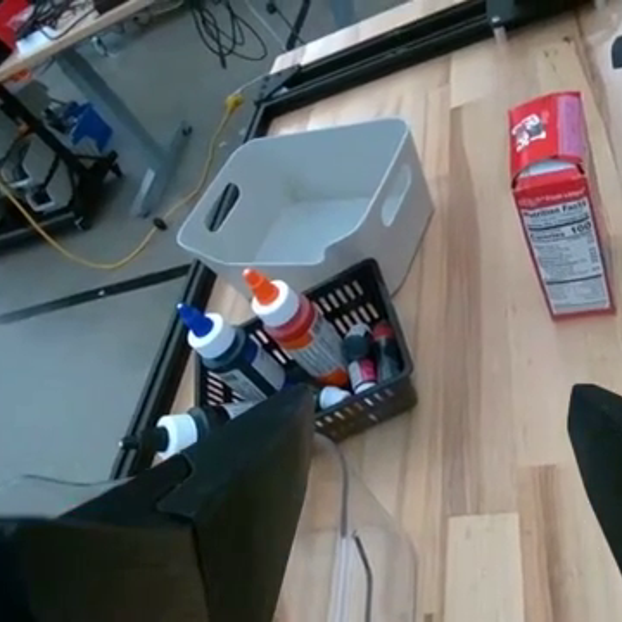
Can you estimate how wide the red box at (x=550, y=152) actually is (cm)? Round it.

4 centimetres

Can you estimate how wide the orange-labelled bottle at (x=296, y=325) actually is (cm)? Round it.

3 centimetres

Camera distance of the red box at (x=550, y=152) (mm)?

282 millimetres

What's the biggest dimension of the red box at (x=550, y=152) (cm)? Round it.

13 centimetres

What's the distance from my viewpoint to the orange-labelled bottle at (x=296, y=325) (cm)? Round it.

36 centimetres

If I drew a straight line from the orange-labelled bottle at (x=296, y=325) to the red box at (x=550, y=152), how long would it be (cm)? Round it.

19 centimetres

